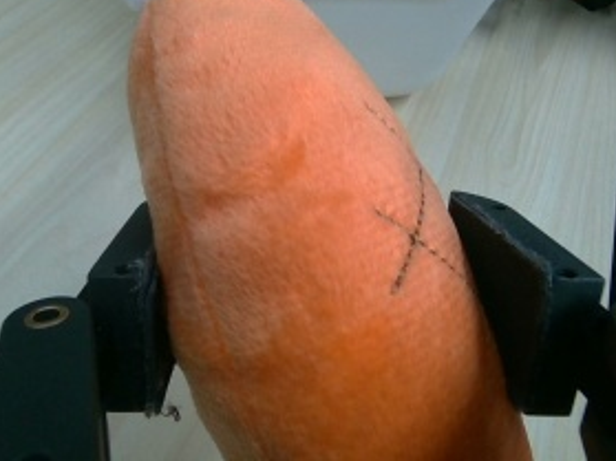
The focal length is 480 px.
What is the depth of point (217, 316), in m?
0.071
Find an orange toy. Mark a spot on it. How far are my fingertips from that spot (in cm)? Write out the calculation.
Where the fingertips would meet: at (319, 228), depth: about 11.4 cm
Orange toy: at (334, 349), depth: about 6.7 cm
Forward = object depth - fingertip depth = 6.7 - 11.4 = -4.7 cm
Right of the fingertips: about -0.2 cm
Down from the fingertips: about 1.4 cm
Straight-line distance = sqrt(forward^2 + right^2 + down^2) = sqrt((-4.7)^2 + (-0.2)^2 + 1.4^2) = 4.9 cm
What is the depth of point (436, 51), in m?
0.250
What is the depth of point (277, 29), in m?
0.083
